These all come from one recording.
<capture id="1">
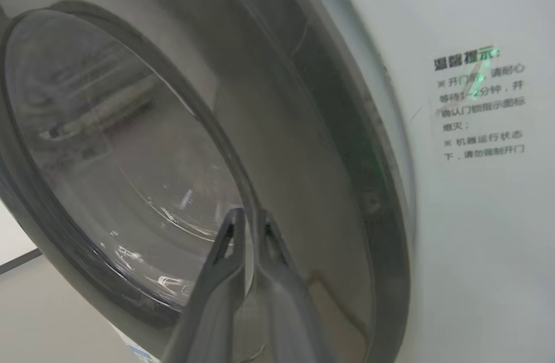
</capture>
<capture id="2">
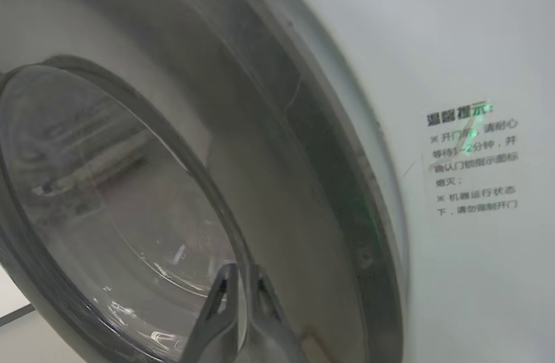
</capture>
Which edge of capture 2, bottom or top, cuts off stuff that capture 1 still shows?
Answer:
bottom
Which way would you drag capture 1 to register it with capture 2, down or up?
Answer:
down
